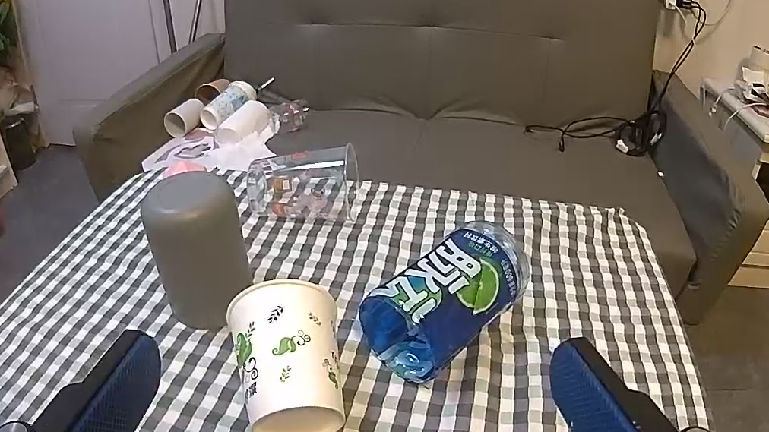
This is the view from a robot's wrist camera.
Okay, and how long is the blue bottle at [446, 298]? Round it. Write numbers in words.
Twelve centimetres.
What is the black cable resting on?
The grey sofa
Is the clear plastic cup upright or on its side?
The clear plastic cup is lying on its side.
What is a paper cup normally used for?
A paper cup is normally used for holding drinks.
What does the blue bottle at [446, 298] measure across? Round it. Write numbers in words.
Six centimetres.
